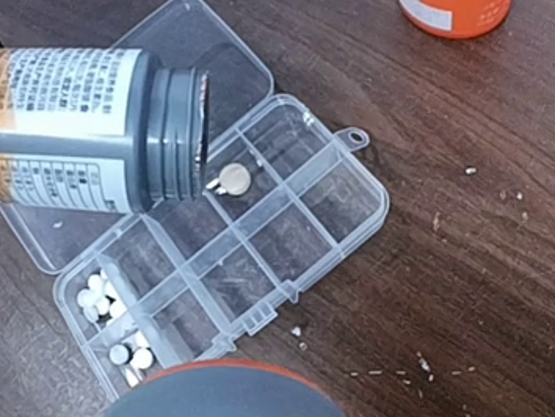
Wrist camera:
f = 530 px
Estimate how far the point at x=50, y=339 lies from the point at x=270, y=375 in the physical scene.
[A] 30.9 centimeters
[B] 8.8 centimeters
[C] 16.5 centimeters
[C] 16.5 centimeters
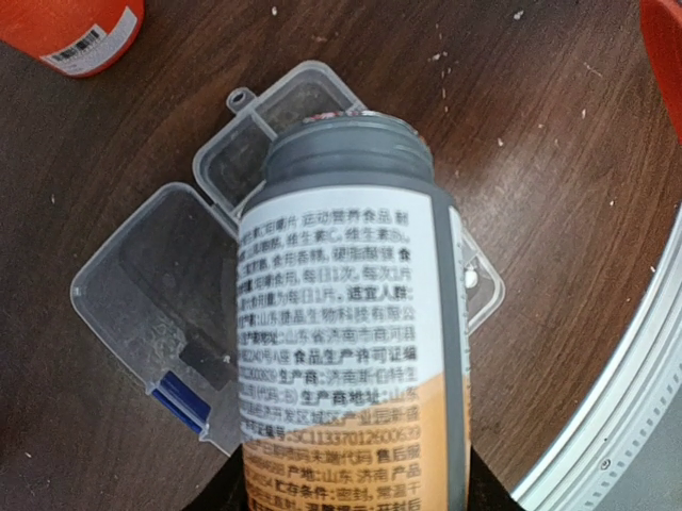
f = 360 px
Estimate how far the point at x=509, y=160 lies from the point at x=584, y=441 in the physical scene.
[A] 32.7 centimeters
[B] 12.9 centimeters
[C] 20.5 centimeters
[C] 20.5 centimeters
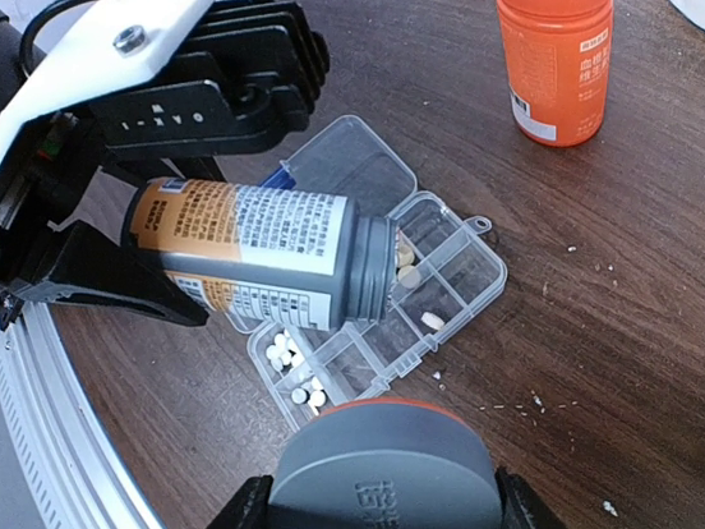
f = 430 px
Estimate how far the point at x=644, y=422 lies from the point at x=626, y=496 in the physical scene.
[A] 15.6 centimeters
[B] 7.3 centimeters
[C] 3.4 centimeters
[C] 3.4 centimeters
